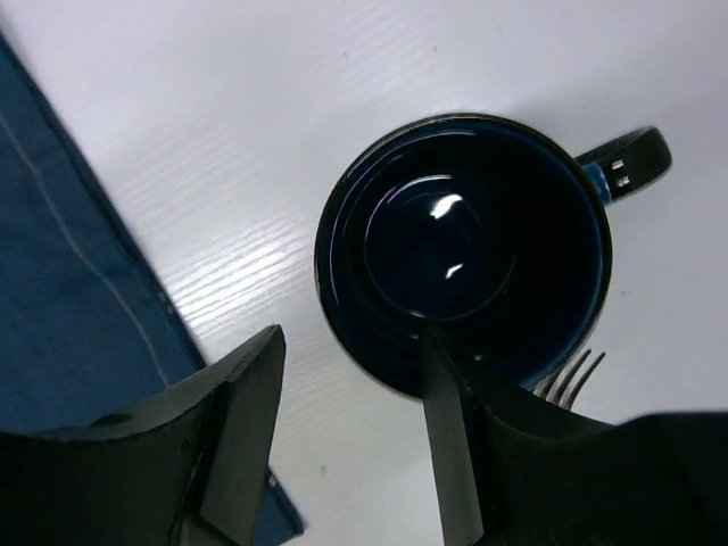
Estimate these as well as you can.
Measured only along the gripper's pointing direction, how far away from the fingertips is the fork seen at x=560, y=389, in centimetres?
2.1 centimetres.

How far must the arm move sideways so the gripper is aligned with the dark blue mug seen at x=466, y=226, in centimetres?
5.0 centimetres right.

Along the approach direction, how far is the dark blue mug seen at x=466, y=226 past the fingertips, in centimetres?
6.4 centimetres.

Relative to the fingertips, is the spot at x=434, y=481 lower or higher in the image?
Lower.

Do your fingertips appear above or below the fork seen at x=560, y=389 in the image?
Above.

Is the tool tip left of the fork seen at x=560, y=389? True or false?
True.

